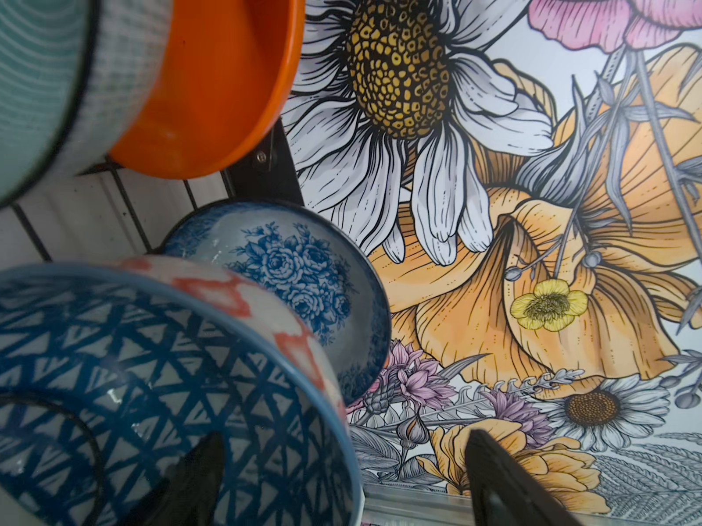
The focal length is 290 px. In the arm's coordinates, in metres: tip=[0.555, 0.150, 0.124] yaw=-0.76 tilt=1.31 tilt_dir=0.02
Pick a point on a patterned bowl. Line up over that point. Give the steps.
Patterned bowl: pixel (271, 242)
Where the gripper would land: (145, 430)
Error right in the picture ≈ 0.036 m
Error up in the picture ≈ 0.090 m
Picture right, in the arm's axes = (cos(yaw), sin(yaw)) = (cos(-0.76), sin(-0.76)) = (0.725, -0.689)
Picture up, in the arm's axes = (-sin(yaw), cos(yaw)) = (0.689, 0.725)
Move = error right × picture right + error up × picture up = 0.036 × (0.725, -0.689) + 0.090 × (0.689, 0.725) = (0.088, 0.040) m
New position = tip + move = (0.555, 0.150) + (0.088, 0.040) = (0.643, 0.190) m
Length of the move = √(0.088² + 0.040²) = 0.097 m
Lined up before the move (within 0.02 m)? 0.097 ≥ 0.02, so no
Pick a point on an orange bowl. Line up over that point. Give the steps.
Orange bowl: pixel (219, 95)
Where the gripper would land: (145, 430)
Error right in the picture ≈ -0.033 m (measured parallel to the ground, though from here the point appears right of the landing spot)
Error up in the picture ≈ 0.113 m
Picture right, in the arm's axes = (cos(yaw), sin(yaw)) = (cos(-0.76), sin(-0.76)) = (0.725, -0.689)
Picture up, in the arm's axes = (-sin(yaw), cos(yaw)) = (0.689, 0.725)
Move = error right × picture right + error up × picture up = -0.033 × (0.725, -0.689) + 0.113 × (0.689, 0.725) = (0.054, 0.105) m
New position = tip + move = (0.555, 0.150) + (0.054, 0.105) = (0.609, 0.255) m
Length of the move = √(0.054² + 0.105²) = 0.118 m
Lined up before the move (within 0.02 m)? 0.118 ≥ 0.02, so no
